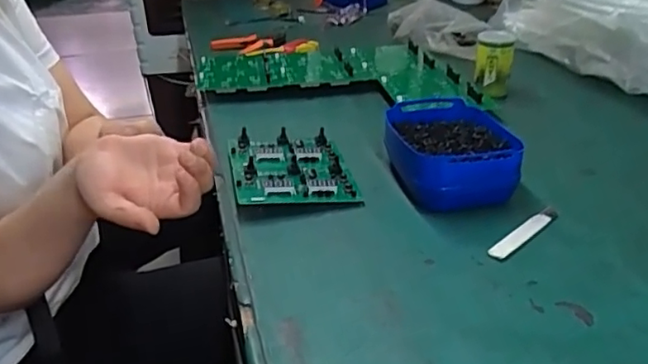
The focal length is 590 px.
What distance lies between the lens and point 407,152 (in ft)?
2.596

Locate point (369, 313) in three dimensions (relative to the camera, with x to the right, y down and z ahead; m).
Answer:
(0.047, 0.135, 0.604)

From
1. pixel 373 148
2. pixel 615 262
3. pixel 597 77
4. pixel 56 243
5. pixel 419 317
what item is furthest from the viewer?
pixel 597 77

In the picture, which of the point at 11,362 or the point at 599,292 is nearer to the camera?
the point at 599,292

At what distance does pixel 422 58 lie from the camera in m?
1.199

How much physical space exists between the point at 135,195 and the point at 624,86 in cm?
88.7

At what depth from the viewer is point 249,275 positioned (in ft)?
2.162

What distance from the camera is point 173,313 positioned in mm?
809

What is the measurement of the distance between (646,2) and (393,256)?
629 mm

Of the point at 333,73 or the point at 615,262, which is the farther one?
the point at 333,73

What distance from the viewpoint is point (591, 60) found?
113.4cm

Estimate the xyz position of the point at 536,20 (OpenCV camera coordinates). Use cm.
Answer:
(47.5, -36.1, 131.3)

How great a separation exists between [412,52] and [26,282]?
935 millimetres

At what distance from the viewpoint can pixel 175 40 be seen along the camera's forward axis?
2.187 metres

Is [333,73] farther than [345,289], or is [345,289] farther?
[333,73]

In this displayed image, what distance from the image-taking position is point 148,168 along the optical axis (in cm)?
50.6

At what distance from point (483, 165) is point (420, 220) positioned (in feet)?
0.344

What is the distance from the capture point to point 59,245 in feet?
1.768

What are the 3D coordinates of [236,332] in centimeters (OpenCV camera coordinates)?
(-9.7, 16.7, 65.7)

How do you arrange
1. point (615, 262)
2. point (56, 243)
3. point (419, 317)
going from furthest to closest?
point (615, 262), point (419, 317), point (56, 243)

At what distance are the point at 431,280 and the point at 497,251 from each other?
0.298 ft

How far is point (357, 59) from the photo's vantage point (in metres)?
1.227

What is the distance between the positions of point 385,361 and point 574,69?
0.854 m
